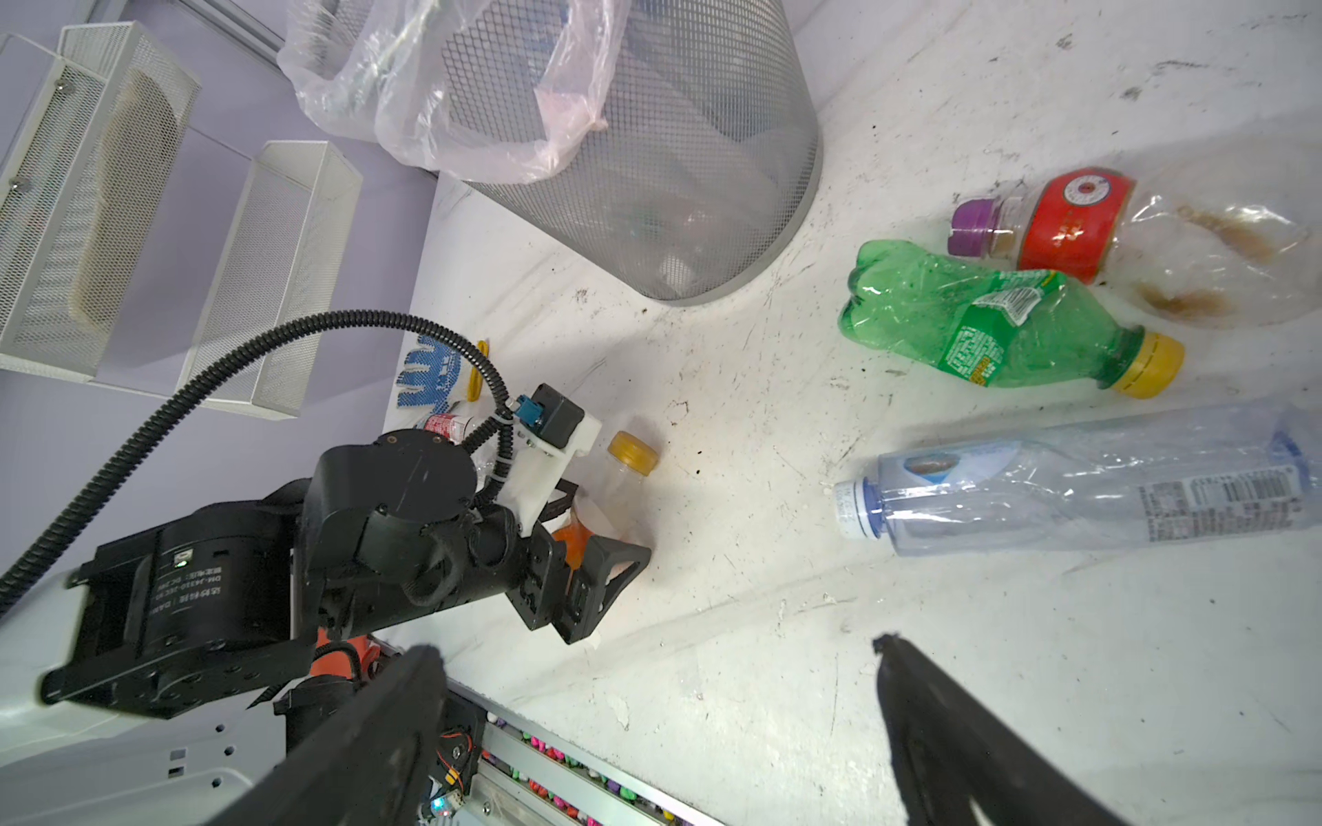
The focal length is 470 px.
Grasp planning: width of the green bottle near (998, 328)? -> 6.4 cm
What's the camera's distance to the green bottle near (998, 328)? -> 25.5 cm
